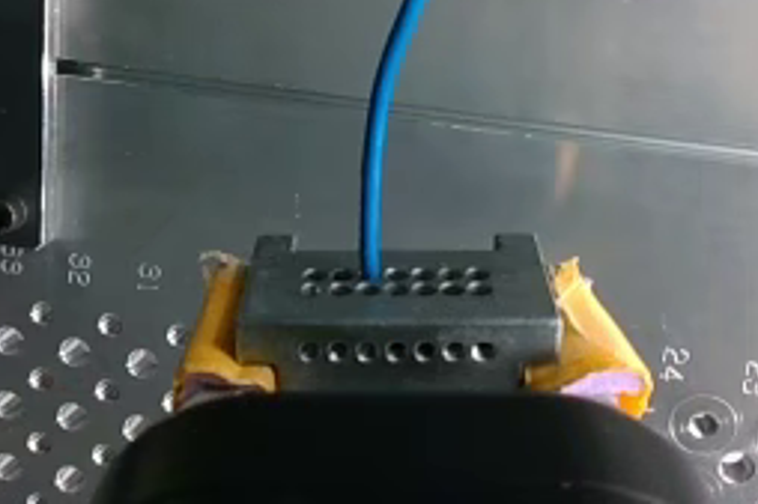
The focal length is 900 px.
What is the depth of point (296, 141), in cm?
23.1
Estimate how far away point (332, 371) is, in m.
0.11
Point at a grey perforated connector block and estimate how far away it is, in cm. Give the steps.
Position in the image: (443, 329)
Edge pixels: (240, 313), (556, 313)
Size in pixels = 556 - 240 = 316 px
True size ≈ 4.0 cm
Distance from the camera = focal length · true size / size in pixels = 900 · 4.0 / 316 = 11.4 cm
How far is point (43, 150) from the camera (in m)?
0.24
